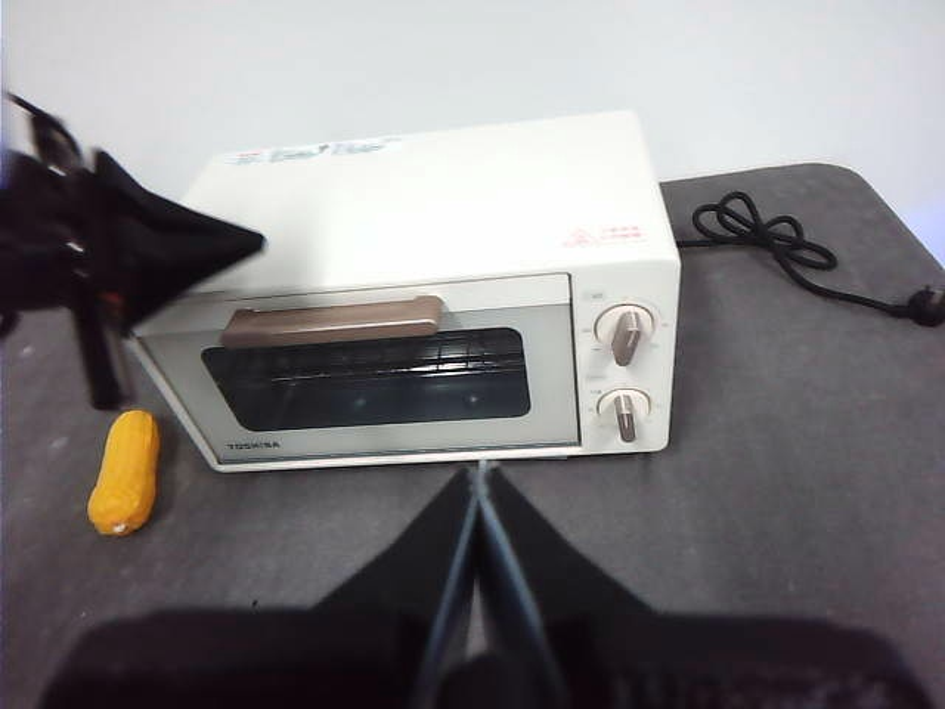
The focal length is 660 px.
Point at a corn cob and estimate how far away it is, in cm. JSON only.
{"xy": [124, 470], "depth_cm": 53.5}
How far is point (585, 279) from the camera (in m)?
0.393
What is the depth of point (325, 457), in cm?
52.1
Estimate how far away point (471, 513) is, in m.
0.108
